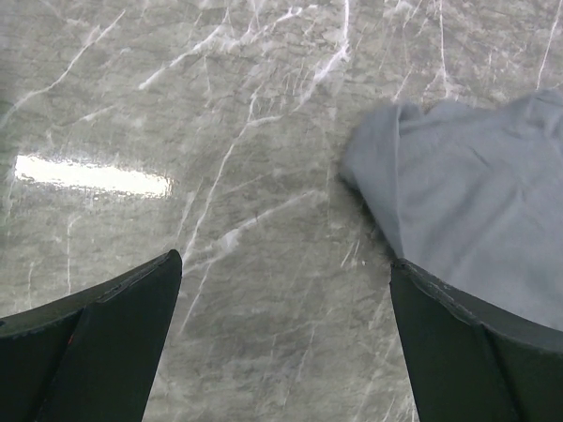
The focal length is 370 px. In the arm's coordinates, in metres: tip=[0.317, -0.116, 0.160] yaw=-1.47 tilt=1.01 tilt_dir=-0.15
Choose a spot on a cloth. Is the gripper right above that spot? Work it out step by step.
Cloth: pixel (482, 196)
Spot straight below the gripper: (221, 255)
Offset right in the image ~ 0.247 m
Offset up in the image ~ 0.059 m
Image right, in the arm's axes = (cos(yaw), sin(yaw)) = (cos(-1.47), sin(-1.47)) = (0.101, -0.995)
Image up, in the arm's axes = (-sin(yaw), cos(yaw)) = (0.995, 0.101)
Move = offset right * image right + offset up * image up = 0.247 * (0.101, -0.995) + 0.059 * (0.995, 0.101) = (0.084, -0.240) m
Target = tip + move = (0.317, -0.116) + (0.084, -0.240) = (0.401, -0.356) m
Length of the move = sqrt(0.084**2 + (-0.240)**2) = 0.254 m
Lined up (within 0.02 m)? 0.254 >= 0.02, so no
